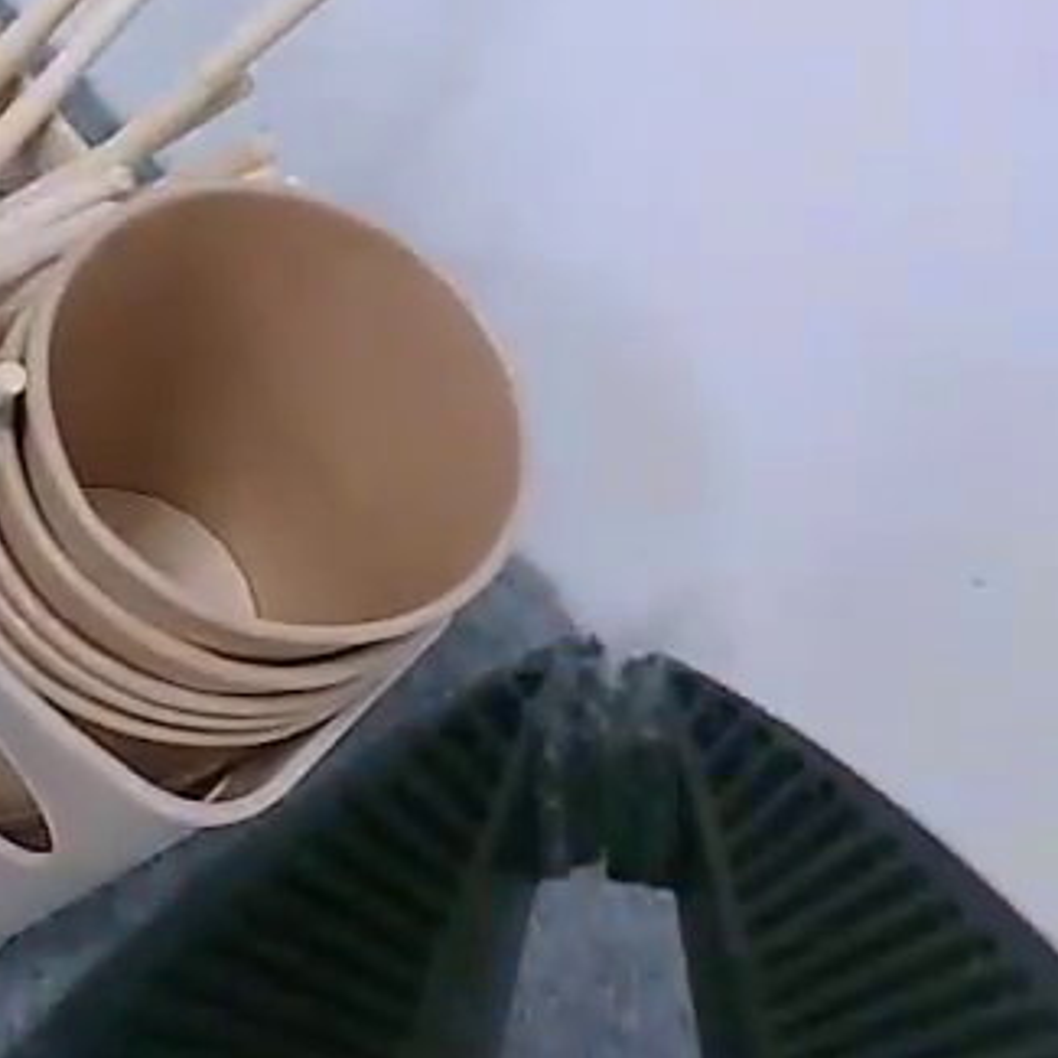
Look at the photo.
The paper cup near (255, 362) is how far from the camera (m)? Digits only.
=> 0.255
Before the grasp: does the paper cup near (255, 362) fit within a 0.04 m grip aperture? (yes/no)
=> No.
